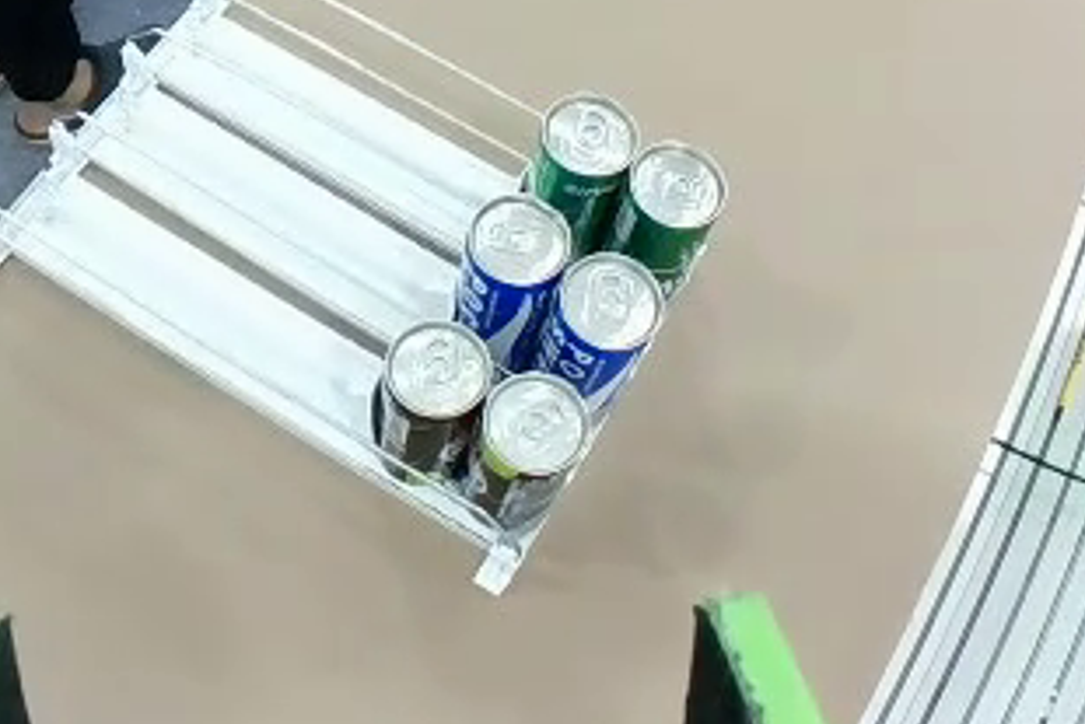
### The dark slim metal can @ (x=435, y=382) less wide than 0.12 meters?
Yes

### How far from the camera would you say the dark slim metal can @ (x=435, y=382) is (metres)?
0.603 meters

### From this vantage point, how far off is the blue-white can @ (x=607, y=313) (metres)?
0.602 meters

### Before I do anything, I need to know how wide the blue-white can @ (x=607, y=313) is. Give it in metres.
0.048 meters

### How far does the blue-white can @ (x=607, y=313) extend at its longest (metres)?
0.067 meters

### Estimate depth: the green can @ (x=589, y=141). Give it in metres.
0.647 meters

